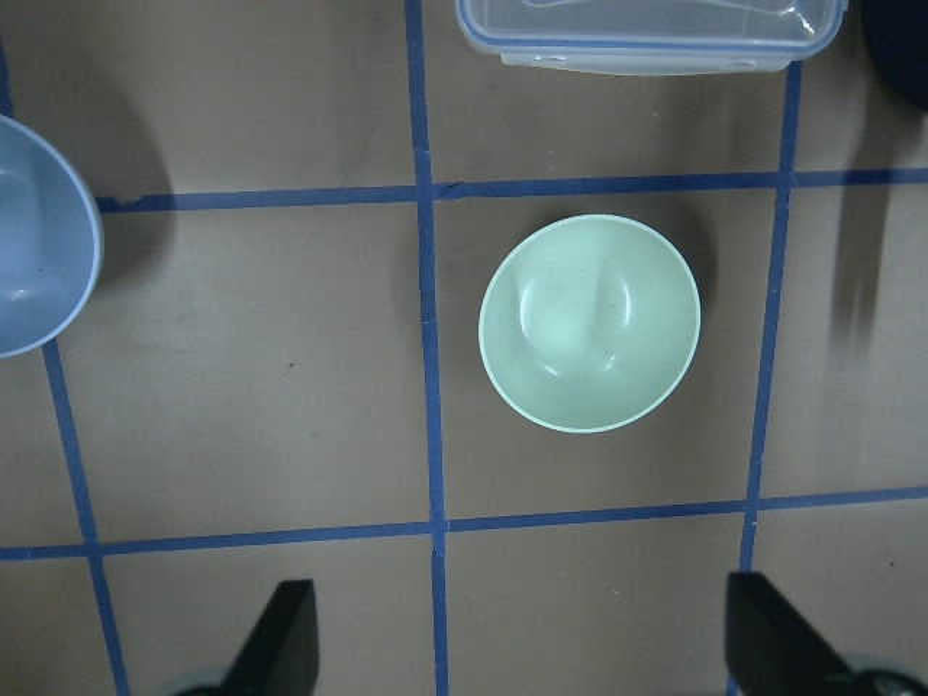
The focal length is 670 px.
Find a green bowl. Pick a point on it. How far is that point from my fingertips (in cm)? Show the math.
Where the fingertips would meet: pixel (516, 590), depth: about 16.0 cm
Green bowl: pixel (590, 305), depth: about 45.3 cm
Ahead = object depth - fingertip depth = 45.3 - 16.0 = 29.3 cm
Right of the fingertips: about 7.1 cm
Down from the fingertips: about -8.6 cm
Straight-line distance = sqrt(ahead^2 + right^2 + down^2) = sqrt(29.3^2 + 7.1^2 + (-8.6)^2) = 31.4 cm
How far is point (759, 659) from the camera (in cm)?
12.8
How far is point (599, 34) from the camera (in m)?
0.342
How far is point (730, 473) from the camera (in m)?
0.503
